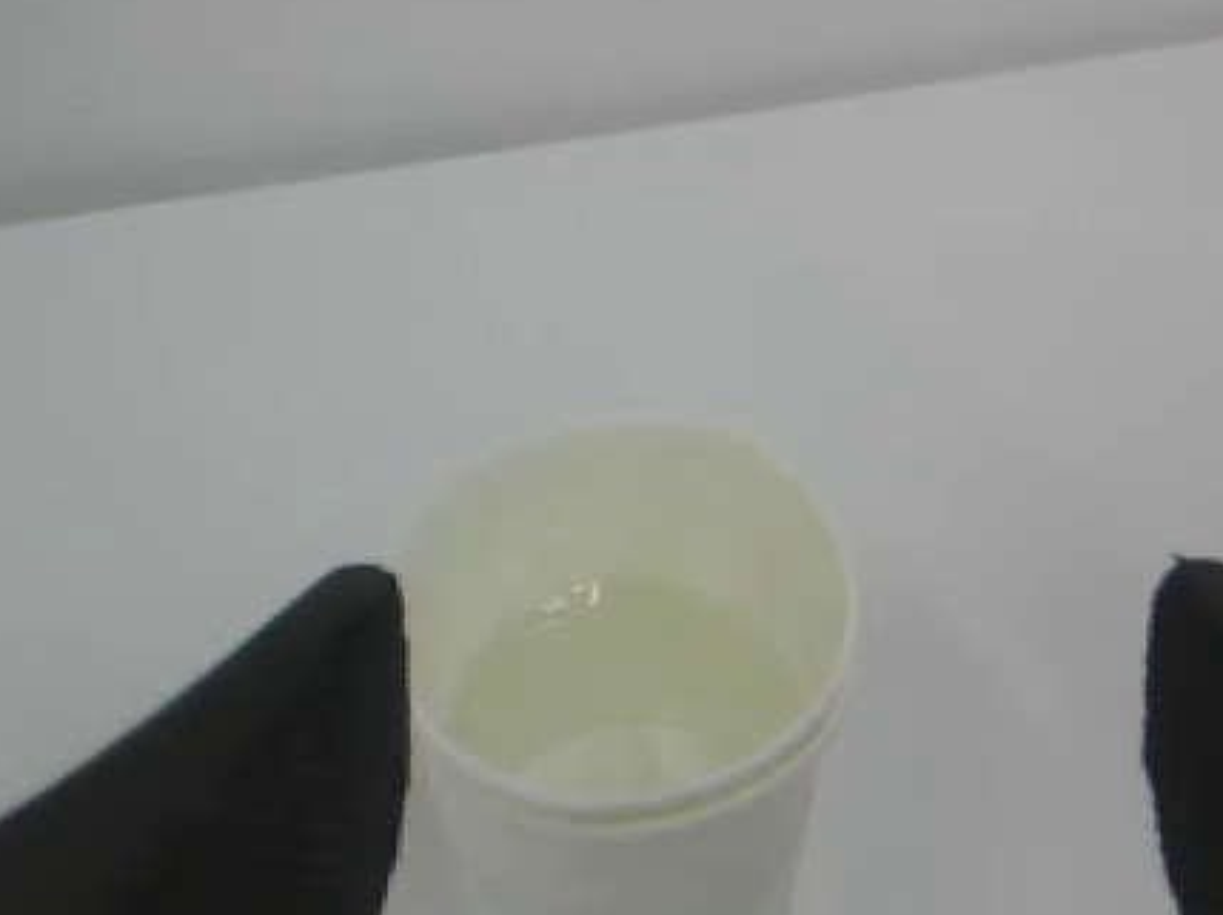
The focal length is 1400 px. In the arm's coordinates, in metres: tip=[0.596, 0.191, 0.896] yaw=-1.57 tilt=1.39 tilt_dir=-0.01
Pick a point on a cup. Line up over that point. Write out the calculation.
Cup: at (597, 865)
Where the gripper would land: below the image
Error right in the image ≈ -0.019 m
Error up in the image ≈ 0.033 m
Image right, in the arm's axes = (cos(yaw), sin(yaw)) = (cos(-1.57), sin(-1.57)) = (0.001, -1.000)
Image up, in the arm's axes = (-sin(yaw), cos(yaw)) = (1.000, 0.001)
Move = error right · image right + error up · image up = -0.019 · (0.001, -1.000) + 0.033 · (1.000, 0.001) = (0.033, 0.019) m
Target = tip + move = (0.596, 0.191) + (0.033, 0.019) = (0.629, 0.210) m
Length of the move = √(0.033² + 0.019²) = 0.038 m
Already lined up (within 0.02 m)? 0.038 ≥ 0.02, so no
